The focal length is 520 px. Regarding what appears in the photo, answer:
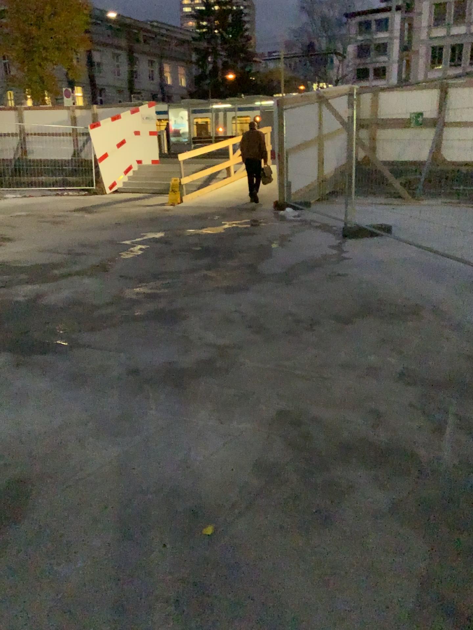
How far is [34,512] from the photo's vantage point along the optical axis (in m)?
2.22

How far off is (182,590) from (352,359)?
2096mm

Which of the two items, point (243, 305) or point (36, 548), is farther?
point (243, 305)

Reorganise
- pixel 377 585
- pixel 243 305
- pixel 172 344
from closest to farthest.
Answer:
pixel 377 585 → pixel 172 344 → pixel 243 305

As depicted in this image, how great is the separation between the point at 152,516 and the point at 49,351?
81.6 inches

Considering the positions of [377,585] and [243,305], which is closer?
[377,585]

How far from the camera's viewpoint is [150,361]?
3629 millimetres

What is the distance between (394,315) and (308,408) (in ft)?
5.66

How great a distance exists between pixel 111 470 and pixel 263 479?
0.73 m

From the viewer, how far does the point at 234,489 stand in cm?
231

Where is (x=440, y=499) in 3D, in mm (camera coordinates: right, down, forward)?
(865, 807, 2193)

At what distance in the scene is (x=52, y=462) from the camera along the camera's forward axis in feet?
8.38

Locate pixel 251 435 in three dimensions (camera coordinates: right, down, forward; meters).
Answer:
(0.08, 0.67, 2.72)

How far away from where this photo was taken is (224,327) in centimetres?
422

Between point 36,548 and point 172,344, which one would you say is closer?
point 36,548

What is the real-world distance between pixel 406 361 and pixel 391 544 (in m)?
1.69

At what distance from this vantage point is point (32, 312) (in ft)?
15.7

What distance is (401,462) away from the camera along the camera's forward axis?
2438mm

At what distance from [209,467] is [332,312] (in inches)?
90.8

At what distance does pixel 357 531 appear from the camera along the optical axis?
2.05m

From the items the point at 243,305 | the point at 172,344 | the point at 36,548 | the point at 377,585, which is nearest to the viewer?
the point at 377,585

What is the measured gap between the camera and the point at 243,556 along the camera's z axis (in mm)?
1955

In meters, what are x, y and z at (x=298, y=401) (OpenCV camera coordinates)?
(0.37, 0.54, 3.05)
